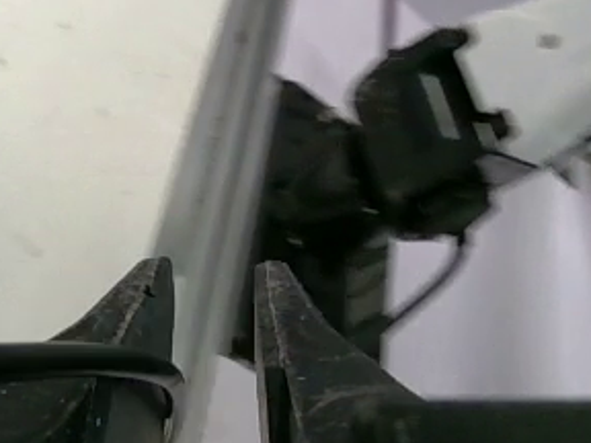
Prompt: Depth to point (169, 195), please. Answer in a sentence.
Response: Measured from the camera, point (169, 195) is 415 millimeters away.

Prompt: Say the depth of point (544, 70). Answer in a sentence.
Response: Measured from the camera, point (544, 70) is 337 millimeters away.

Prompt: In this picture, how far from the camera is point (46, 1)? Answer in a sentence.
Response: Point (46, 1) is at a depth of 411 millimeters.

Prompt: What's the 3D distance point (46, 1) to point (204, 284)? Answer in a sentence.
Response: A straight line from point (46, 1) to point (204, 284) would be 170 millimeters long.

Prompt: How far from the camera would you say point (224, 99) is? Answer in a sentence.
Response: The depth of point (224, 99) is 489 millimeters.

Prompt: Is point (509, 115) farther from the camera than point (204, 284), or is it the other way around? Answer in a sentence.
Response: Seen from the camera, of point (509, 115) and point (204, 284) the further one is point (204, 284).

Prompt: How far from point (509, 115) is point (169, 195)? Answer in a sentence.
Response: From point (169, 195) to point (509, 115) it is 174 millimeters.

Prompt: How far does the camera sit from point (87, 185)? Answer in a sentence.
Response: In this image, the depth of point (87, 185) is roughly 380 millimeters.

